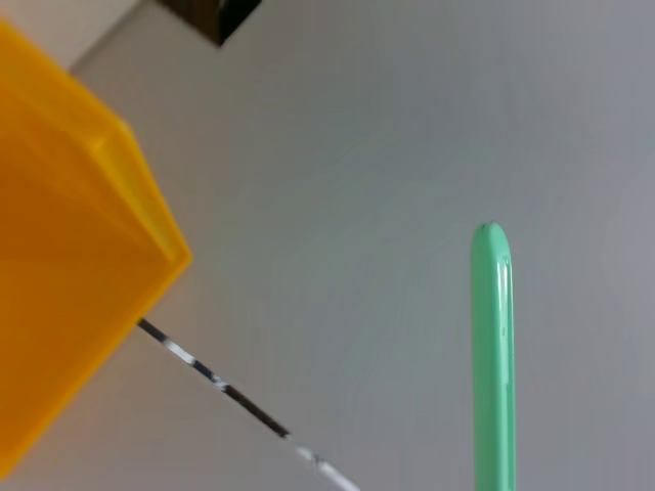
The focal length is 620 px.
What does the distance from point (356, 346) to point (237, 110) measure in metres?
0.15

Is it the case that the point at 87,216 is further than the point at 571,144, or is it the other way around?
the point at 571,144

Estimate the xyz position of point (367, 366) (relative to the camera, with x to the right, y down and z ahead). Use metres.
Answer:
(0.018, 0.066, 0.339)

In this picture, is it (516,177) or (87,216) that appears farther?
(516,177)

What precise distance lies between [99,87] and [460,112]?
0.21 meters

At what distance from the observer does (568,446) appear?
0.35 metres

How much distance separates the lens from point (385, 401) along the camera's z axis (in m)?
0.34

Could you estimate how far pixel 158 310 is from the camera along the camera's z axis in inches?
13.05

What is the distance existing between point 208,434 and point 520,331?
0.18 meters

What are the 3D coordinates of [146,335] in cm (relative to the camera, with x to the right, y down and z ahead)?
(-9.9, 4.6, 32.7)

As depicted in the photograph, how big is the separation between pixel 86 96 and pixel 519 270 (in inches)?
10.93

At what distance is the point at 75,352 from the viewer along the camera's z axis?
1.009ft

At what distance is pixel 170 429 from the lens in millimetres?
317

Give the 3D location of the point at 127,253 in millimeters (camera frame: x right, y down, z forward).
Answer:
(-107, 3, 321)

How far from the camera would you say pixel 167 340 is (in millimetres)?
328

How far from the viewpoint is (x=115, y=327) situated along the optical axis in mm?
312

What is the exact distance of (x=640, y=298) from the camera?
374mm

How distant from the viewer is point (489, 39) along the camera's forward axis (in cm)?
40.0

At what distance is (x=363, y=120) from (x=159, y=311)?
163 mm

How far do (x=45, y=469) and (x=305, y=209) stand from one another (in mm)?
187
